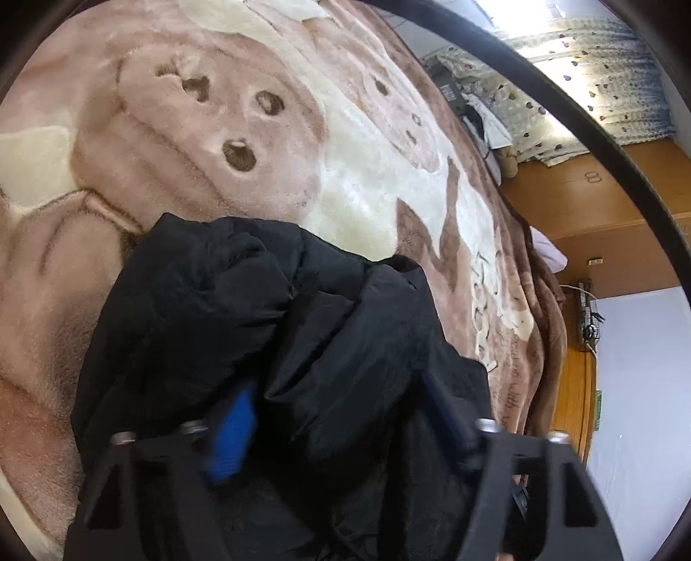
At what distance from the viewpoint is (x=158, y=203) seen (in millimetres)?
133

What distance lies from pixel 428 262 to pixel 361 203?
14.5cm

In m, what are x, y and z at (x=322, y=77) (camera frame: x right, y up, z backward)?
(-0.027, 0.299, -0.260)

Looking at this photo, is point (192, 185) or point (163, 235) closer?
point (163, 235)

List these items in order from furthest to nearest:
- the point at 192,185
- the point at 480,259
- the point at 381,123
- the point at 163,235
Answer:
1. the point at 480,259
2. the point at 381,123
3. the point at 192,185
4. the point at 163,235

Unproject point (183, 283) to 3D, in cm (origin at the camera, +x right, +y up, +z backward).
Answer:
(-6.7, 0.8, -9.8)

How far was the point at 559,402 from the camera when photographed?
88.2cm

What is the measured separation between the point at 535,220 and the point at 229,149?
1410mm

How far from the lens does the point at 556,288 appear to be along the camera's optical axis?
2.636 feet

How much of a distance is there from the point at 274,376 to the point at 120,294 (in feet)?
0.260

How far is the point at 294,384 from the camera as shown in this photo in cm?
10.2

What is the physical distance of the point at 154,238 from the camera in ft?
0.335

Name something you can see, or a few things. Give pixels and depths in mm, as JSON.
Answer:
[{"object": "jacket", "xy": [276, 328], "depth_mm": 112}, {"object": "blanket", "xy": [181, 143], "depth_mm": 137}]

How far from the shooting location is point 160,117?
12.1 centimetres

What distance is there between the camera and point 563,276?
3.296ft

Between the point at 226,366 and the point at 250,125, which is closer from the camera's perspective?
the point at 226,366

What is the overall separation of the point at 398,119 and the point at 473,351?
0.466 meters

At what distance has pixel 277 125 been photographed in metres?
0.205
